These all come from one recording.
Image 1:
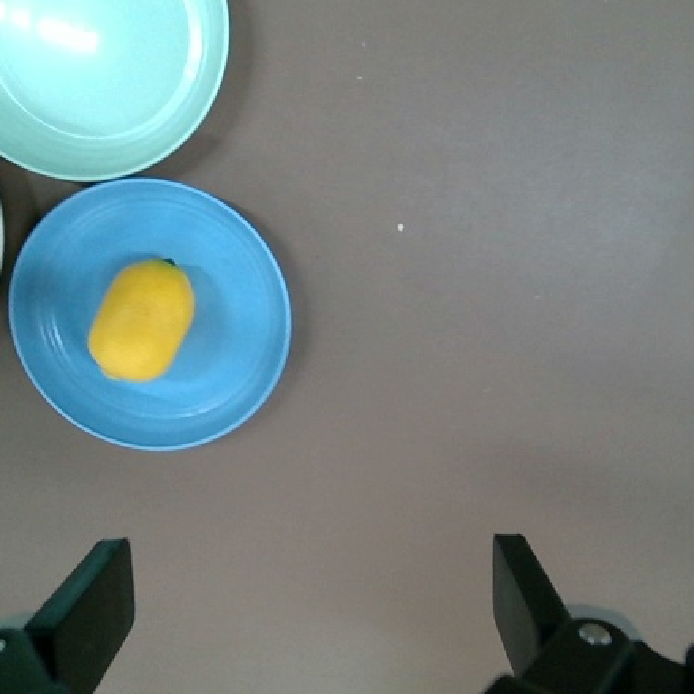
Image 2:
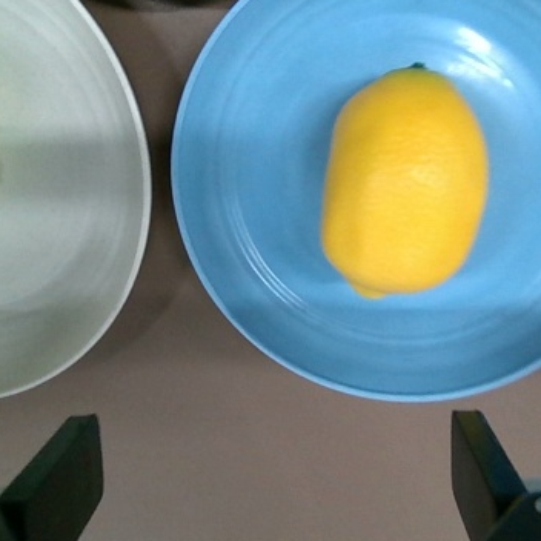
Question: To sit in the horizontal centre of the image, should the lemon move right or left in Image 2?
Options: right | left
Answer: left

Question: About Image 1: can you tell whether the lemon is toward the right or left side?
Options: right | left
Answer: left

